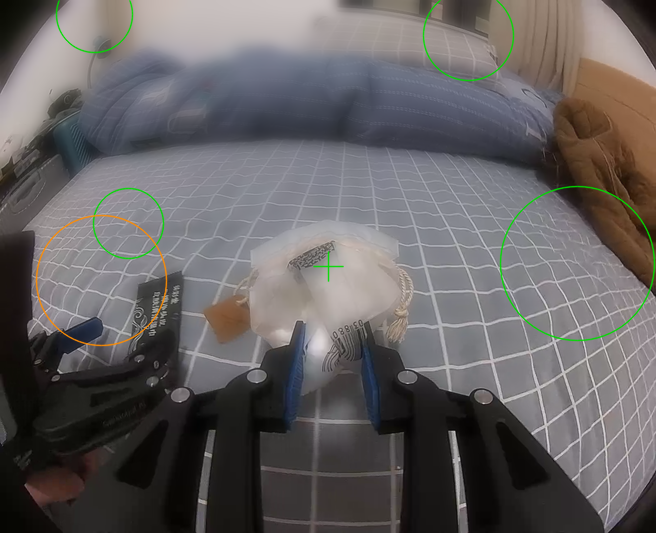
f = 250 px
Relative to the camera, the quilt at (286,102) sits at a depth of 0.464 m.
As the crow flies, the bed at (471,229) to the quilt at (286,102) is 0.453 m.
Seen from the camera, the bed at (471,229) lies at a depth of 0.311 m.
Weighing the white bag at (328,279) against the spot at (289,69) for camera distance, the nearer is the white bag at (328,279).
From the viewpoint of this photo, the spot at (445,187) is 0.405 m away.
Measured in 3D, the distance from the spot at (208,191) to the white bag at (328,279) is 0.337 m.
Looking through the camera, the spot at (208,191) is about 0.367 m away.
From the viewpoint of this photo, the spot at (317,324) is 0.116 m away.
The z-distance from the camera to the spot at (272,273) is 0.150 m.
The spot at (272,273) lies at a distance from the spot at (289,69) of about 0.531 m.
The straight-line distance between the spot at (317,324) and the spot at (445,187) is 0.393 m.
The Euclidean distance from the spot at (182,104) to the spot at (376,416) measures 0.746 m.
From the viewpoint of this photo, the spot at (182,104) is 0.472 m away.
